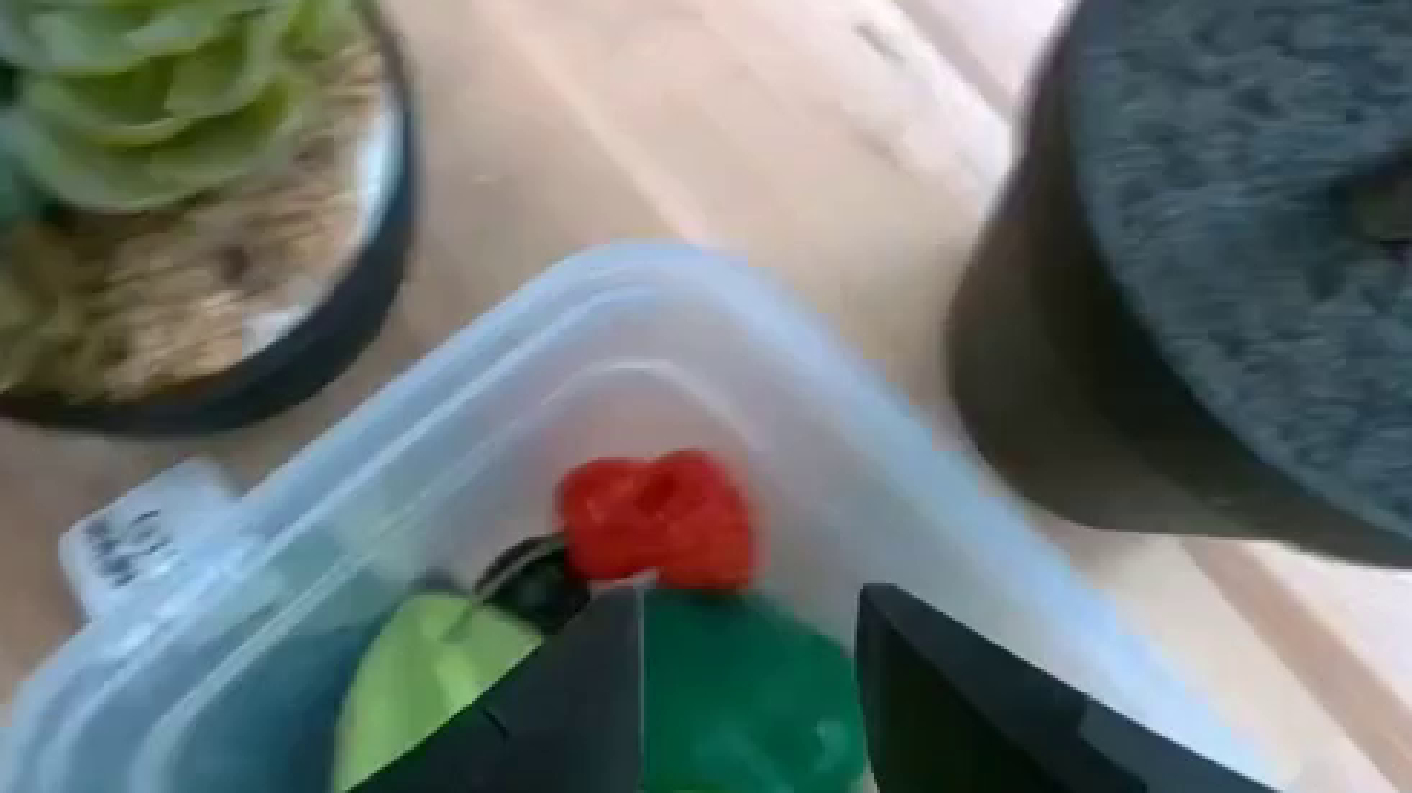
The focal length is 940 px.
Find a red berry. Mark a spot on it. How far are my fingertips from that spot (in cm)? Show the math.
Where the fingertips would meet: pixel (764, 621), depth ≈ 10.9 cm
Red berry: pixel (657, 515), depth ≈ 16.5 cm
Forward = object depth - fingertip depth = 16.5 - 10.9 = 5.6 cm
Right of the fingertips ≈ -1.3 cm
Down from the fingertips ≈ -0.9 cm
Straight-line distance = sqrt(forward^2 + right^2 + down^2) = sqrt(5.6^2 + (-1.3)^2 + (-0.9)^2) = 5.8 cm
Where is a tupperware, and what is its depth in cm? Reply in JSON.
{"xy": [312, 567], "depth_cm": 12.8}
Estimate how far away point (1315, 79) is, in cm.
15.3
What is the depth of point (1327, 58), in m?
0.154
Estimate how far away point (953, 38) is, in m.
0.246
